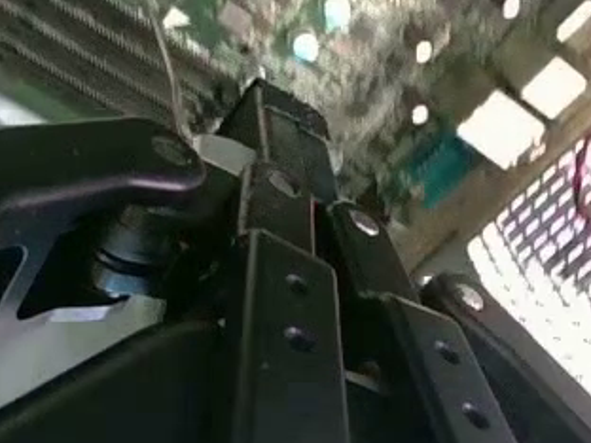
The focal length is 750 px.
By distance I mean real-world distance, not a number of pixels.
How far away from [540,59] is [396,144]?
0.189 feet

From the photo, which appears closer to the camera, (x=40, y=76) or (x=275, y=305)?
(x=275, y=305)

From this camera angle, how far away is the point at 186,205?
11.3 cm

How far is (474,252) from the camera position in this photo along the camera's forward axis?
0.239m

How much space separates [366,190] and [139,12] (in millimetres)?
102

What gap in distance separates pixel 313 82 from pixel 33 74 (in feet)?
0.297

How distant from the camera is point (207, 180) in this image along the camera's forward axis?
0.400ft

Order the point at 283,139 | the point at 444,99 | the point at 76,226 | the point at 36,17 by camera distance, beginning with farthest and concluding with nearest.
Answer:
the point at 444,99, the point at 36,17, the point at 283,139, the point at 76,226

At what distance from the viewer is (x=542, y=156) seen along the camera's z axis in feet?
0.760

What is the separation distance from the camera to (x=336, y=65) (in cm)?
24.2

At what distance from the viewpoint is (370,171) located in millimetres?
268

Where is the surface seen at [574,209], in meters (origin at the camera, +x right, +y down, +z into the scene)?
(0.075, -0.004, 0.212)

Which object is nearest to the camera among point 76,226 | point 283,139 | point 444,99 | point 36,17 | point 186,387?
point 186,387

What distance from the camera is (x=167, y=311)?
0.117 metres

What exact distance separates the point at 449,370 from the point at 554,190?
0.143m

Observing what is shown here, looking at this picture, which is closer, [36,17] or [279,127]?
[279,127]

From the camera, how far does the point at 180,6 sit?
22.4 centimetres

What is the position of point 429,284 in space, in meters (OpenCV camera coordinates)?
(0.022, 0.010, 0.126)

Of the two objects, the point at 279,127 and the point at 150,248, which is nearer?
the point at 150,248

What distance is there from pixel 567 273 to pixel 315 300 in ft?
0.427

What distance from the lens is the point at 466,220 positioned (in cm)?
24.7

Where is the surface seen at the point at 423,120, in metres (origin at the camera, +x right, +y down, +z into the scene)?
(0.041, -0.033, 0.245)
